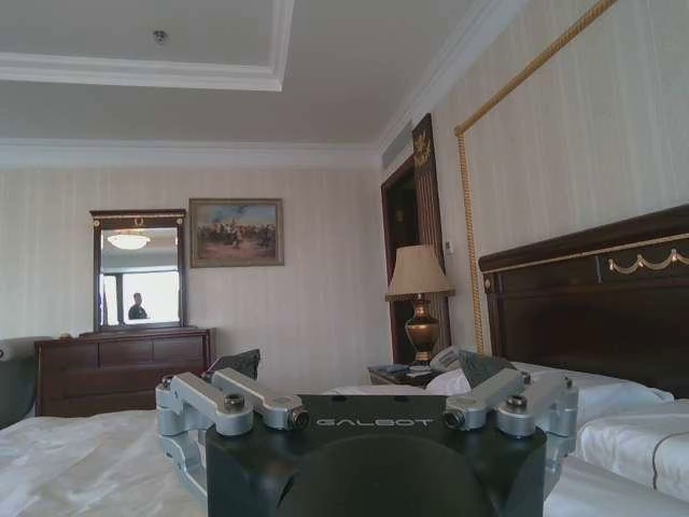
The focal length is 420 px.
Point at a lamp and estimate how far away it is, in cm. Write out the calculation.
Location: (127, 239)
Endpoints: (108, 239), (150, 239)
Apparent span = 150 - 108 = 42 px
Actual span ≈ 32.8 cm
Distance from the camera = focal length × actual span / apparent span = 420 × 32.8 / 42 = 328.0 cm
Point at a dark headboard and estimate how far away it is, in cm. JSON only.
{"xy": [571, 307], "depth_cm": 161.0}
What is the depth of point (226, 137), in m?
3.585
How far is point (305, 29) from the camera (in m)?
2.308
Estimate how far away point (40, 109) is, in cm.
290.8
